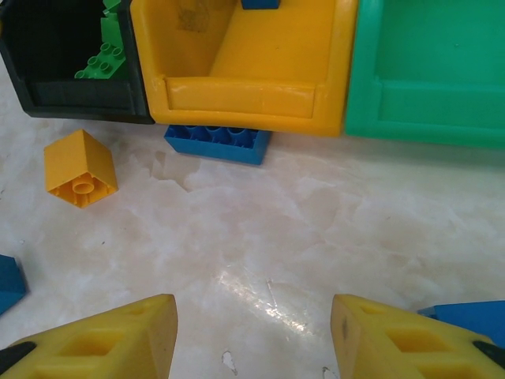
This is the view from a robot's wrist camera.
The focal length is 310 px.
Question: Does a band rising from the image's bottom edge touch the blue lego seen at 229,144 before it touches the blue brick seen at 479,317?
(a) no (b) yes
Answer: (a) no

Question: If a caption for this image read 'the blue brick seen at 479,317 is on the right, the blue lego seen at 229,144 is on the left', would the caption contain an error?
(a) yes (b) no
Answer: (b) no

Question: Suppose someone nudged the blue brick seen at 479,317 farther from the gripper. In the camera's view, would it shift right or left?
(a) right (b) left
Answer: (a) right

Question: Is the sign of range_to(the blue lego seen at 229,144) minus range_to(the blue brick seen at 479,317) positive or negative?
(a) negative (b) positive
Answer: (b) positive

